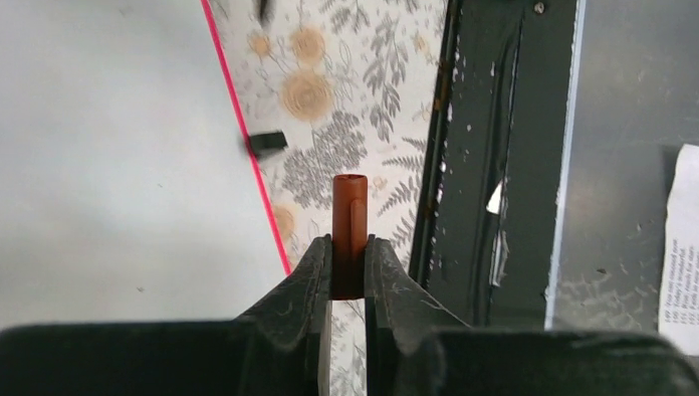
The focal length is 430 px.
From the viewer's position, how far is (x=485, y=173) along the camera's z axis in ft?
1.258

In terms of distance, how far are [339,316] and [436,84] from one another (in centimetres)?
33.0

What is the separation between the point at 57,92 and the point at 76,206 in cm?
5.6

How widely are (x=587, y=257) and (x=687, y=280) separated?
0.125m

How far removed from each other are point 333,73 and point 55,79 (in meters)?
0.200

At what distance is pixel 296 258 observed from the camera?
0.346m

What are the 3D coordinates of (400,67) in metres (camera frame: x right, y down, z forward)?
(0.044, -0.112, 0.369)

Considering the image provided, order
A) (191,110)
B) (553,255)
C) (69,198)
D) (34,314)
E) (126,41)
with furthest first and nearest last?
1. (553,255)
2. (191,110)
3. (126,41)
4. (69,198)
5. (34,314)

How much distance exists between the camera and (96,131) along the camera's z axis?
0.222m

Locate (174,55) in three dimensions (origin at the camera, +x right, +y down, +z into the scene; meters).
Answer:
(-0.111, -0.090, 0.275)

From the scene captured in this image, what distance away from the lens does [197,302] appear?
249 mm

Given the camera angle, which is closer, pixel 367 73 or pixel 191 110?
pixel 191 110

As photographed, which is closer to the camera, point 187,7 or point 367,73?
point 187,7

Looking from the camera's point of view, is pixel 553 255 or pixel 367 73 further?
pixel 553 255

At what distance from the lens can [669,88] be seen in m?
0.432

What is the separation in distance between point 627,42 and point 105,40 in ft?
1.503

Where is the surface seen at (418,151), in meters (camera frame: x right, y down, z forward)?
(0.060, -0.040, 0.371)

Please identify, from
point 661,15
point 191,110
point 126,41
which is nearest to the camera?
point 126,41

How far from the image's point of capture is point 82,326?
3.4 cm

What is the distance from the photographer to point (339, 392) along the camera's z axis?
1.151ft

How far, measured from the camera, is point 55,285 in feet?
0.622

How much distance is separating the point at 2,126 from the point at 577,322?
1.467ft

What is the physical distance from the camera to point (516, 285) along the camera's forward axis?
0.385m
